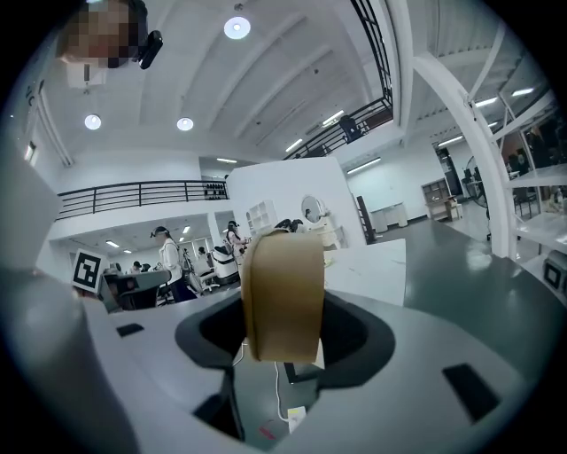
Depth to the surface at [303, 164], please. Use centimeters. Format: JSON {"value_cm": 267}
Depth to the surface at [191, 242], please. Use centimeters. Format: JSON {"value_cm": 737}
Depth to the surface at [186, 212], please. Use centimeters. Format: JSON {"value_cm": 370}
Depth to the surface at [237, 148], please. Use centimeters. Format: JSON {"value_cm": 580}
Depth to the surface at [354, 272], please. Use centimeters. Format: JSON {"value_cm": 44}
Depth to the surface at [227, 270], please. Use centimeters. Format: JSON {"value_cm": 331}
